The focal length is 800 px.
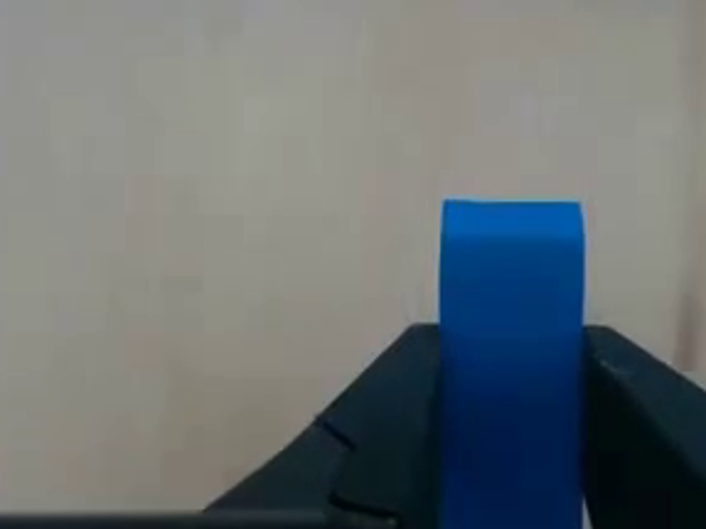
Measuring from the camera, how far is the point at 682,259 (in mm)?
144

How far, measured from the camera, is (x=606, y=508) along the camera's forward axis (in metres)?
0.092

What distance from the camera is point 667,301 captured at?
144 mm

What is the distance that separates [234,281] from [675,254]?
0.085 metres

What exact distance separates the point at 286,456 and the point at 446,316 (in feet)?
0.127

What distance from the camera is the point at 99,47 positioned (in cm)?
17.5

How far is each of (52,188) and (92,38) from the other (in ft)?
0.110

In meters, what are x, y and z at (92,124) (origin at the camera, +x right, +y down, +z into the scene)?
(-0.054, -0.029, 0.172)

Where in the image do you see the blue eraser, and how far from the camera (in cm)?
(512,385), 10.1 cm

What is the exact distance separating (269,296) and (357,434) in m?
0.086

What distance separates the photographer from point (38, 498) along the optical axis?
0.159m

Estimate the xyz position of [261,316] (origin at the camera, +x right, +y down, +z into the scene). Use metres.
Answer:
(-0.017, 0.010, 0.157)

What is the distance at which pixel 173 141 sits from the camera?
16.8cm

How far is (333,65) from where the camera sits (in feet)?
0.539

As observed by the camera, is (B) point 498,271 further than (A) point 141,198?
No

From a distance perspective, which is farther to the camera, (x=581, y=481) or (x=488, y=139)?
(x=488, y=139)

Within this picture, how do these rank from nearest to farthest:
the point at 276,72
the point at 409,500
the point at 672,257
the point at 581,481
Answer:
the point at 409,500
the point at 581,481
the point at 672,257
the point at 276,72

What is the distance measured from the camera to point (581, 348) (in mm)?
100
